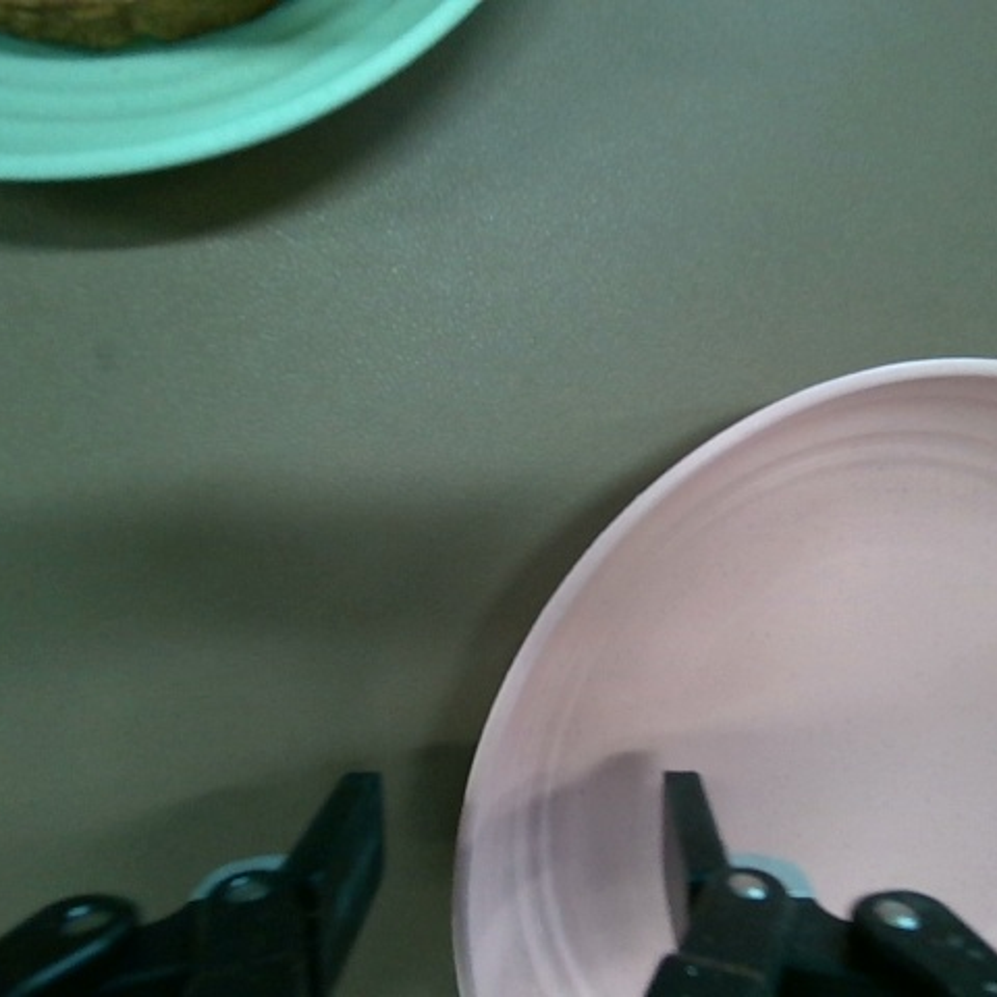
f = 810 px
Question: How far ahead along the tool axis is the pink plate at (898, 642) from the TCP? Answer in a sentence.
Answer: The forward offset of the pink plate at (898, 642) from the gripper's fingertips along the gripper's pointing direction is 1.9 cm.

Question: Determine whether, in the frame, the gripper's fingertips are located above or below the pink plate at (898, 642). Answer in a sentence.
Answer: The gripper's fingertips appear below the pink plate at (898, 642) in the frame.

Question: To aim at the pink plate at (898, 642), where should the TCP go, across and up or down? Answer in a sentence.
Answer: To point right at the pink plate at (898, 642), I need to shift 8.4 cm right and 3.0 cm up.

